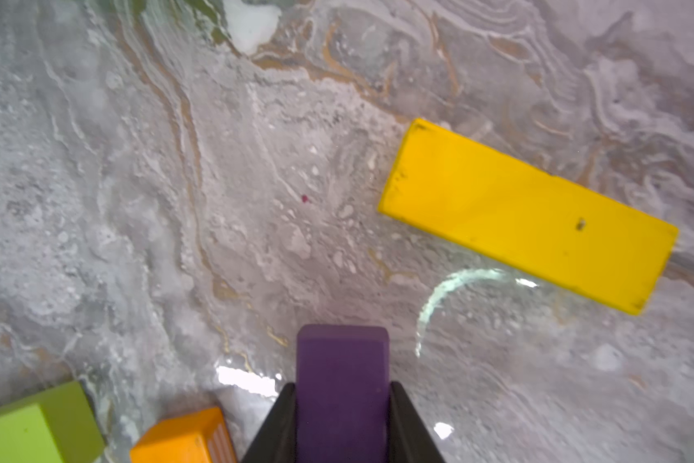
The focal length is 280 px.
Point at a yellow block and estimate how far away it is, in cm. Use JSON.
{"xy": [460, 190], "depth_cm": 8.7}
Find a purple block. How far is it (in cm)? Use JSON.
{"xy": [343, 353], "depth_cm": 8.5}
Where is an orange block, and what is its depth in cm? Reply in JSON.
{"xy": [184, 459], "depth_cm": 9.7}
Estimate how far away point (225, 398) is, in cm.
11.0
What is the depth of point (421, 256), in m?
0.10
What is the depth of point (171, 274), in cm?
10.6
